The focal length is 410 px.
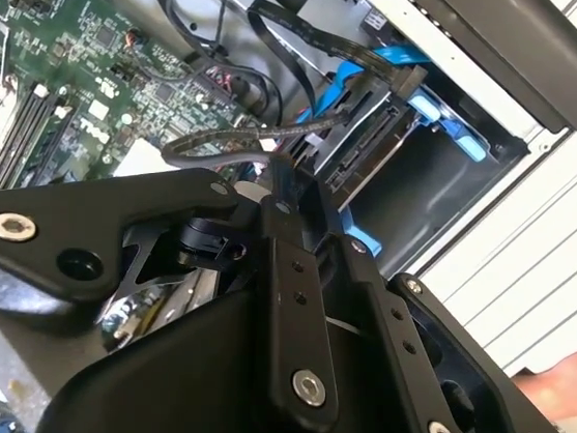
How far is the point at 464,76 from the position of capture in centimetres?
17.7

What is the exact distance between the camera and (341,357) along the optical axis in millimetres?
87

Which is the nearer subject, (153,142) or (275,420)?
(275,420)

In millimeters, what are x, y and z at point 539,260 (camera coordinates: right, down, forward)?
(240, 42, 395)

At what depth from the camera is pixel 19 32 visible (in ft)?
1.025

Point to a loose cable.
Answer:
(209, 160)

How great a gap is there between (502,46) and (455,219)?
0.274ft

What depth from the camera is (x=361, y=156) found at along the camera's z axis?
0.696 ft

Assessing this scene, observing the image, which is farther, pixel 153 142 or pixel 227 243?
pixel 153 142

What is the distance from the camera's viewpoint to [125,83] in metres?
0.326

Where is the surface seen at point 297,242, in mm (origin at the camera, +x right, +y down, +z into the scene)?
(2, 7, 112)

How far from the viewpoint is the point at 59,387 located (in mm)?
62

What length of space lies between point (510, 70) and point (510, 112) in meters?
0.018

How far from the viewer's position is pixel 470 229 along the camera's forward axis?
0.388 m

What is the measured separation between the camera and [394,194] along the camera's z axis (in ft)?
0.930

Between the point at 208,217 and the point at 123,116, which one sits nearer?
the point at 208,217

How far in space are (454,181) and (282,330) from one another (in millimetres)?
192

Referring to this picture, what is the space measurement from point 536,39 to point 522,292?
311 mm
